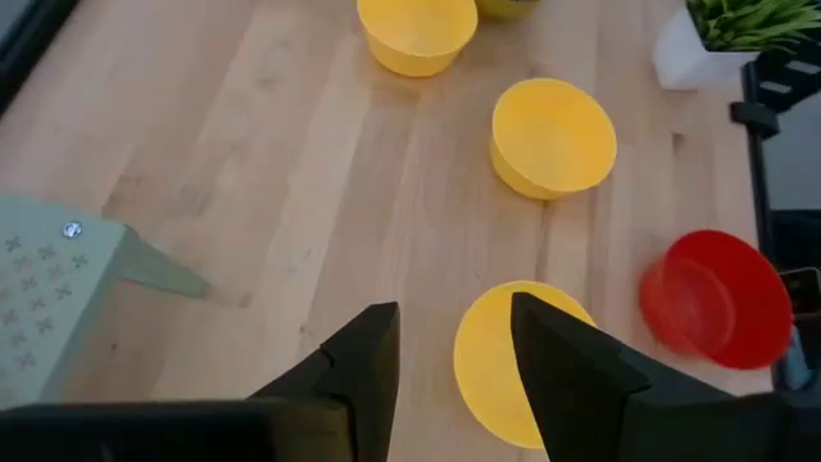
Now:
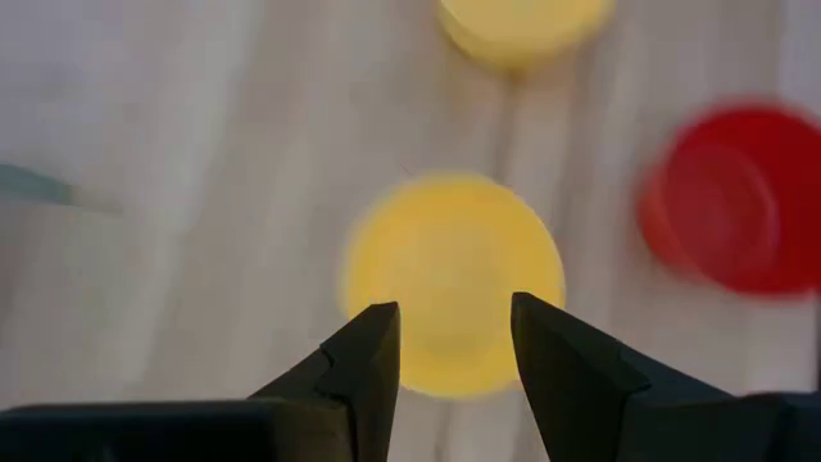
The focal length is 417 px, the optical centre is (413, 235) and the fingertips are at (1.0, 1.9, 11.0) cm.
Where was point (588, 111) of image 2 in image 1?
[599, 231]
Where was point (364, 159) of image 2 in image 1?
[443, 261]
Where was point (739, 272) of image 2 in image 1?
[716, 349]
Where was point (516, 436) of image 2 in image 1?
out of view
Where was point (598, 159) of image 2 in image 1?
[610, 265]
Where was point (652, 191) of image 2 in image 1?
[654, 290]
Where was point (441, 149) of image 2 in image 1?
[499, 255]
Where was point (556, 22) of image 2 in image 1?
[576, 174]
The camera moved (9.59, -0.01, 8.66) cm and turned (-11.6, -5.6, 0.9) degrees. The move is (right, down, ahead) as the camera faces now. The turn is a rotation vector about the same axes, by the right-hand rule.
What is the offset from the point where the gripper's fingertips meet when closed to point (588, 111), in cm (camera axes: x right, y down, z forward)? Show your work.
Same point in image 1: (599, 231)
Lens distortion: small
With the camera's turn undone = (599, 231) rotated by (11.6, 5.6, -0.9) degrees = (655, 139)
Shift in x = 655 - 588 = 67 px
Pixels from centre = 655 - 413 = 242 px
Depth = (focal length × move right - pixels from centre × move ahead) / shift = (417 × 9.59 - 242 × 8.66) / 67 = (3999.03 - 2095.72) / 67 = 1903.31 / 67 = 28.4 cm
Right of the camera = (x - centre x) × depth / focal length = (588 - 413) × 28.4 / 417 = 11.9 cm
Down from the camera = (y - centre y) × depth / focal length = (111 - 235) × 28.4 / 417 = -8.4 cm
From the fingertips = (right, down, depth) - fingertips = (11.9, -8.4, 28.4) - (1.0, 1.9, 11.0) = (10.9, -10.3, 17.4) cm
Would closing now pinch that exact spot? no
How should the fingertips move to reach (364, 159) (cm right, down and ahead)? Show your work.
Same point in image 1: (443, 261)
Lens distortion: small
With the camera's turn undone = (443, 261) rotated by (11.6, 5.6, -0.9) degrees = (485, 175)
Shift in x = 485 - 364 = 121 px
Pixels from centre = 485 - 413 = 72 px
Depth = (focal length × move right - pixels from centre × move ahead) / shift = (417 × 9.59 - 72 × 8.66) / 121 = (3999.03 - 623.52) / 121 = 3375.51 / 121 = 27.9 cm
Right of the camera = (x - centre x) × depth / focal length = (364 - 413) × 27.9 / 417 = -3.3 cm
Down from the camera = (y - centre y) × depth / focal length = (159 - 235) × 27.9 / 417 = -5.1 cm
From the fingertips = (right, down, depth) - fingertips = (-3.3, -5.1, 27.9) - (1.0, 1.9, 11.0) = (-4.3, -7.0, 16.9) cm
Would closing now pinch that exact spot? no
